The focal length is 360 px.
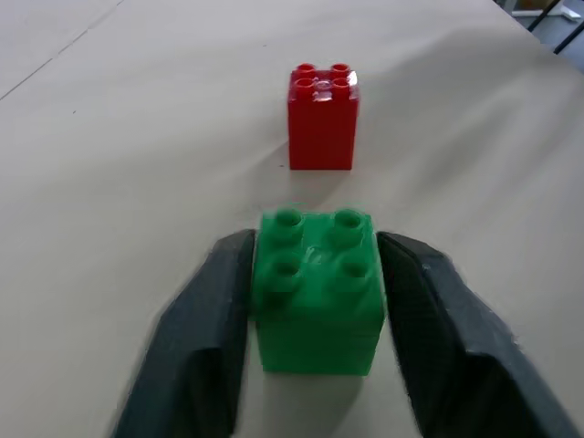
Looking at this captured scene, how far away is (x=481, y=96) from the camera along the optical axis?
211 mm

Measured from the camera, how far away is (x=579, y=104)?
202mm

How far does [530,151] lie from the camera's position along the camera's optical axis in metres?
0.176

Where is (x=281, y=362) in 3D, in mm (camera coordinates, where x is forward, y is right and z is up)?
(97, -3, -39)

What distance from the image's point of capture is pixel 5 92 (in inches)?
9.01

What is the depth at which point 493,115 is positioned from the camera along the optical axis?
0.648 feet

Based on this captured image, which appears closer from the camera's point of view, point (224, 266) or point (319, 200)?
point (224, 266)

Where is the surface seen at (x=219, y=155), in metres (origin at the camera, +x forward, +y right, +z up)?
(0.179, -0.036, 0.032)

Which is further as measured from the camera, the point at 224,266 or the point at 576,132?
the point at 576,132

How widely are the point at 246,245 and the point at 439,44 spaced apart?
0.240 meters

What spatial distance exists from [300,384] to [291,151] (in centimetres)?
10.1

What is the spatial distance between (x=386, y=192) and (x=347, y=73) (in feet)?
0.180

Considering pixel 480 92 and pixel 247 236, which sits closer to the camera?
pixel 247 236

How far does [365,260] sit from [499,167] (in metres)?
0.119

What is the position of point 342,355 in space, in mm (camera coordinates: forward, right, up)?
(96, 13, -36)

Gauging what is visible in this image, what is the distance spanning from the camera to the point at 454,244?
0.138 m

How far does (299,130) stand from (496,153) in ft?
0.327

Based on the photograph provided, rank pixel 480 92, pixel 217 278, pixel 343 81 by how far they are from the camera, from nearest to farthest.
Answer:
pixel 217 278
pixel 343 81
pixel 480 92

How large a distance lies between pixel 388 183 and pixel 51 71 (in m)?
0.245

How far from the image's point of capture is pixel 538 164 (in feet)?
0.556

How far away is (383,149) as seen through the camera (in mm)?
180

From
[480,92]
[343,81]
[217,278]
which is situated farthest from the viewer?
[480,92]

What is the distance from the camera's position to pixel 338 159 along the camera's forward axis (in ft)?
0.545
